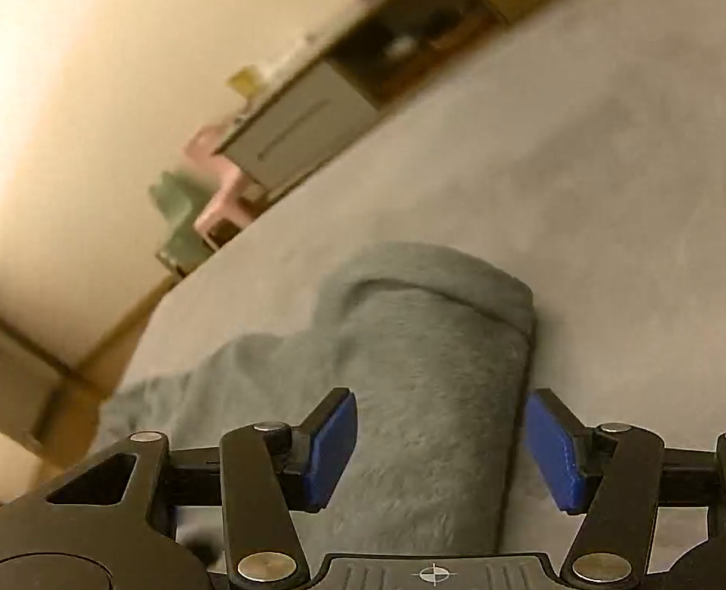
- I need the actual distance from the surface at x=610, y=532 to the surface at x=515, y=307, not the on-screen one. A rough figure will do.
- Approximately 17 cm.
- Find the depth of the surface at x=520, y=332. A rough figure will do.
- Approximately 23 cm.
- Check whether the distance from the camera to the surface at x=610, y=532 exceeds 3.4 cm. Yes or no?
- Yes.
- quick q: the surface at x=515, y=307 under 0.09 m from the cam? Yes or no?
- No.
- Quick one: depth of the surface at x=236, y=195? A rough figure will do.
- Approximately 219 cm.
